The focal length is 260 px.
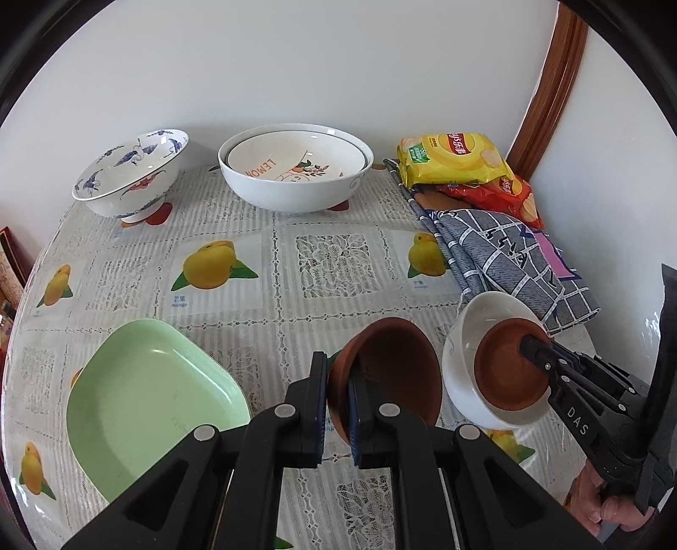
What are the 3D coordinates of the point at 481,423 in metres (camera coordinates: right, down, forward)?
(0.110, 0.097, 0.156)

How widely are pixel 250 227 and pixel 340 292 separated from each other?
0.133 m

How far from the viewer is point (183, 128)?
0.993 feet

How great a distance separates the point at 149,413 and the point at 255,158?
34.0 cm

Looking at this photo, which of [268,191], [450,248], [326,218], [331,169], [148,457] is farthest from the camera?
[331,169]

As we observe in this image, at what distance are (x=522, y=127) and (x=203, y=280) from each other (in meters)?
0.705

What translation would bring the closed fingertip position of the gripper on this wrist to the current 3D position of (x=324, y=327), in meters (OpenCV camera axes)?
(-0.009, -0.006, 0.097)

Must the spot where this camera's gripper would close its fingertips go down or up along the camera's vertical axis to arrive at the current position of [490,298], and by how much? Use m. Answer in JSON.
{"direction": "up", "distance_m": 0.032}

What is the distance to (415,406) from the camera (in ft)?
0.428

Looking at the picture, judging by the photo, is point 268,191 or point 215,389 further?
point 268,191

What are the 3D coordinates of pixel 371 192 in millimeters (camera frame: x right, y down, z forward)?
(55, -152, 365)

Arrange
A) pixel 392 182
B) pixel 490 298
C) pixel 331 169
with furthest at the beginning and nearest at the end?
pixel 392 182, pixel 331 169, pixel 490 298

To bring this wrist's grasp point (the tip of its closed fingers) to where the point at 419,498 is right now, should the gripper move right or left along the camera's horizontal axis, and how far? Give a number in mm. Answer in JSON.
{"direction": "right", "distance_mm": 19}

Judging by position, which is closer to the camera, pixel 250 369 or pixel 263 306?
pixel 250 369

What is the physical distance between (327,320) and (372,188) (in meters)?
0.239

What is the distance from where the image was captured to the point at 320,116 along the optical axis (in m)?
0.356

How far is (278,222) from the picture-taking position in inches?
11.72

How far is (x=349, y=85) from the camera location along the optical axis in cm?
31.8

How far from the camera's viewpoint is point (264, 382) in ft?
0.631

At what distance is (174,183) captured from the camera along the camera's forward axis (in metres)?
0.327

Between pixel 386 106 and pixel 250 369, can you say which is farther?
pixel 386 106

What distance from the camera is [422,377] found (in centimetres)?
13.5

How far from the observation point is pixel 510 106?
356 mm

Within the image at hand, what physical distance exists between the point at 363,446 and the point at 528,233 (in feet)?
1.265

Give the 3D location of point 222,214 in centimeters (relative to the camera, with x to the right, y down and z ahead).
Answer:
(-14.0, -10.1, 29.4)

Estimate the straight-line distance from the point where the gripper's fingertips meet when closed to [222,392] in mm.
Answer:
91

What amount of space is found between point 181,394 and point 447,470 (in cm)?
18.0
